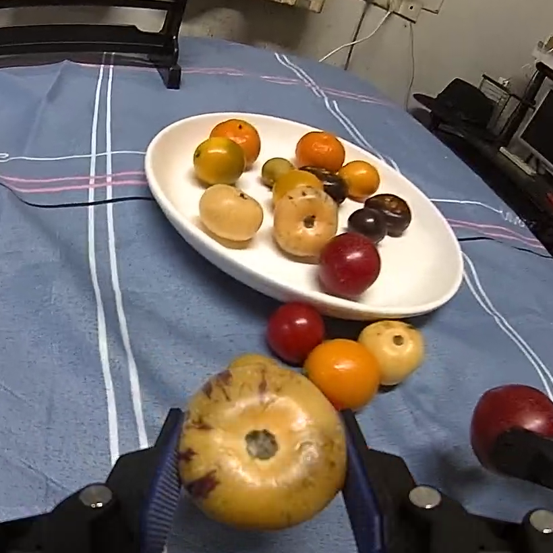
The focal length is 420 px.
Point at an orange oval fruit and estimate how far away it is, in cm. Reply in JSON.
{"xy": [339, 366], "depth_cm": 19.5}
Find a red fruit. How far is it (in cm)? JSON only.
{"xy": [351, 262], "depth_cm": 23.8}
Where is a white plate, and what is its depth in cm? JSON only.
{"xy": [421, 262], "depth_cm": 32.0}
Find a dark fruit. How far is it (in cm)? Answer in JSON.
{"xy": [395, 211], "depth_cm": 33.2}
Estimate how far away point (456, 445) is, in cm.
21.4
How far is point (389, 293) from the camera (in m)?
0.284
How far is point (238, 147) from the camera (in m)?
0.295
